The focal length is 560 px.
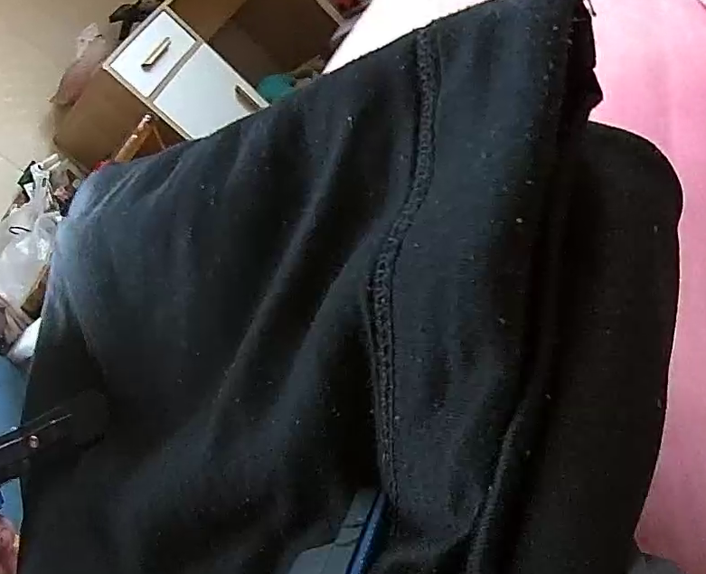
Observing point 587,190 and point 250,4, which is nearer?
point 587,190

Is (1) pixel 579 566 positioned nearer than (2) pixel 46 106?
Yes

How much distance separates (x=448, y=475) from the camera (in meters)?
0.08

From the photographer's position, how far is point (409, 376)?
9.5 centimetres

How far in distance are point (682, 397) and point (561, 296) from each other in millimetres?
97

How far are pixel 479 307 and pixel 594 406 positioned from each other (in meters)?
0.02

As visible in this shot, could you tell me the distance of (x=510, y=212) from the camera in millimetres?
88

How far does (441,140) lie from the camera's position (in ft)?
0.35

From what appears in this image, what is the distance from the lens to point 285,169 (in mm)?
138

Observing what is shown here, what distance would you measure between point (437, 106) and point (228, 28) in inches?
83.94

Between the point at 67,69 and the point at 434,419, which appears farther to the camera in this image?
the point at 67,69

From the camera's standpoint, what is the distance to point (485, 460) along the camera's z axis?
7.9 centimetres

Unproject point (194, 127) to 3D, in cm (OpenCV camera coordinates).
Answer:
(-44.2, -43.6, 143.5)

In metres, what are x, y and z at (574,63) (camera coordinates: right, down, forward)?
(0.039, -0.044, 0.094)

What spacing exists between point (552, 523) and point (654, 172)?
67 mm

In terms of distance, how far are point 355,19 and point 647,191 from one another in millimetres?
1669

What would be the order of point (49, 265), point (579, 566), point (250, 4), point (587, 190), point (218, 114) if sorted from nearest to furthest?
point (579, 566)
point (587, 190)
point (49, 265)
point (218, 114)
point (250, 4)

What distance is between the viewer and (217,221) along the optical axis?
149 millimetres

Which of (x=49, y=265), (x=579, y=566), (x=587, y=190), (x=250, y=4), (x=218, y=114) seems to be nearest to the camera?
(x=579, y=566)

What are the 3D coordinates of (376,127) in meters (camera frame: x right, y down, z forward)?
(0.004, -0.035, 0.119)

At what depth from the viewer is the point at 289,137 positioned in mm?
138

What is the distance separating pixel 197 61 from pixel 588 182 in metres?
1.58

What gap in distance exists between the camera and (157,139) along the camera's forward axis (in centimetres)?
138.1
